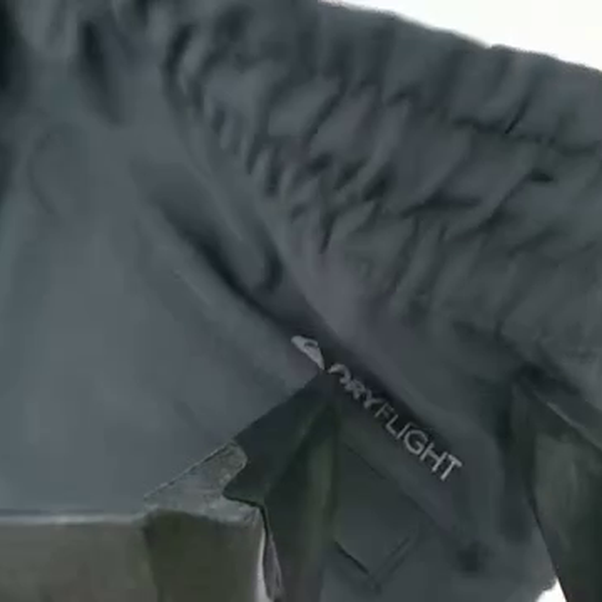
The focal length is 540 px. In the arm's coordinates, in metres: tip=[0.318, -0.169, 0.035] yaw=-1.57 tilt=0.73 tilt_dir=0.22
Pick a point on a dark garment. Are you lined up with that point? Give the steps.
Dark garment: pixel (194, 201)
Where the gripper would land if lowered straight down: (428, 405)
Offset right in the picture ≈ -0.061 m
Offset up in the picture ≈ 0.057 m
Picture right, in the arm's axes = (cos(yaw), sin(yaw)) = (cos(-1.57), sin(-1.57)) = (0.001, -1.000)
Picture up, in the arm's axes = (-sin(yaw), cos(yaw)) = (1.000, 0.001)
Move = offset right · picture right + offset up · picture up = -0.061 · (0.001, -1.000) + 0.057 · (1.000, 0.001) = (0.057, 0.061) m
Goal = tip + move = (0.318, -0.169) + (0.057, 0.061) = (0.375, -0.108) m
Distance to move = √(0.057² + 0.061²) = 0.083 m
Lined up (within 0.02 m)? 0.083 ≥ 0.02, so no
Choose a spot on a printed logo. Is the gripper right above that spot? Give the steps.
Printed logo: pixel (402, 428)
Where the gripper would land if lowered straight down: (428, 405)
Offset right in the picture ≈ -0.007 m
Offset up in the picture ≈ -0.004 m
Picture right, in the arm's axes = (cos(yaw), sin(yaw)) = (cos(-1.57), sin(-1.57)) = (0.001, -1.000)
Picture up, in the arm's axes = (-sin(yaw), cos(yaw)) = (1.000, 0.001)
Move = offset right · picture right + offset up · picture up = -0.007 · (0.001, -1.000) + (-0.004) · (1.000, 0.001) = (-0.004, 0.007) m
Goal = tip + move = (0.318, -0.169) + (-0.004, 0.007) = (0.314, -0.162) m
Distance to move = √((-0.004)² + 0.007²) = 0.008 m
Lined up (within 0.02 m)? 0.008 < 0.02, so yes
